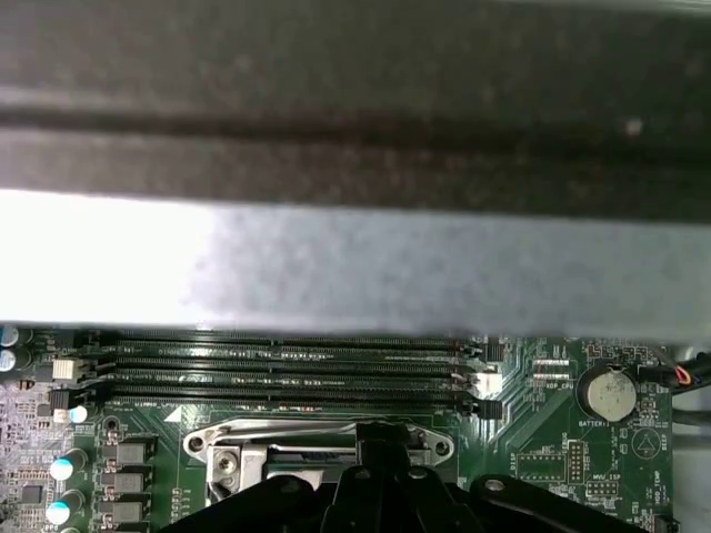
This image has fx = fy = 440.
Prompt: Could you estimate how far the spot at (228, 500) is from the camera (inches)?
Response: It's about 3.8 inches away.

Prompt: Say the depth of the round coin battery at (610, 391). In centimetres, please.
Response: 17.1 centimetres from the camera.

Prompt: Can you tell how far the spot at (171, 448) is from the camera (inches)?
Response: It's roughly 6.5 inches from the lens.

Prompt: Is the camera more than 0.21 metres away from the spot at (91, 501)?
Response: no

